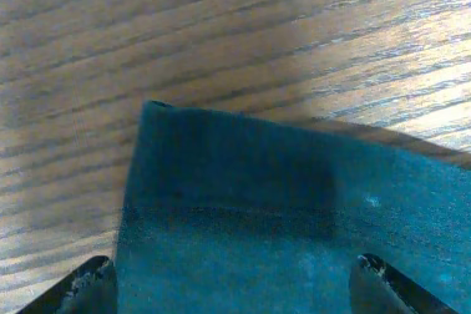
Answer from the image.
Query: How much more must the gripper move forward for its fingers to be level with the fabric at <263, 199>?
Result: Close to 1.7 cm.
